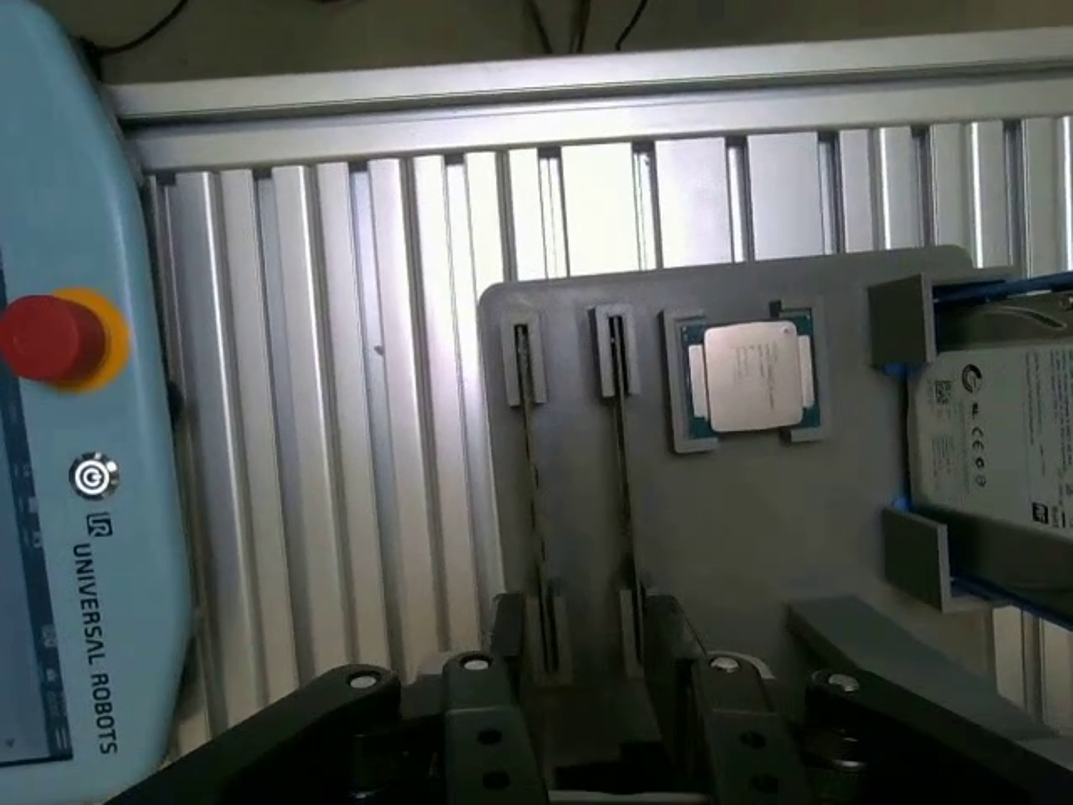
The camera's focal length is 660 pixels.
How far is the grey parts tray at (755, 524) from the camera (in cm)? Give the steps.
Physical span ≈ 17.2 cm
Opposite edges: (497, 482), (904, 463)
Span in pixels = √((904 − 497)² + (482 − 463)²) = 407 px
Distance from the camera = focal length × physical span / span in pixels = 660 × 17.2 / 407 = 27.9 cm
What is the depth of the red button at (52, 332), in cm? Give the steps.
Physical span ≈ 2.8 cm
Opposite edges: (52, 297), (52, 381)
Span in pixels = 381 − 297 = 84 px
Distance from the camera = focal length × physical span / span in pixels = 660 × 2.8 / 84 = 22.0 cm
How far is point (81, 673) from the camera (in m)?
0.242
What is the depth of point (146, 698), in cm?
24.4
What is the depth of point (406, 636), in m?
0.286
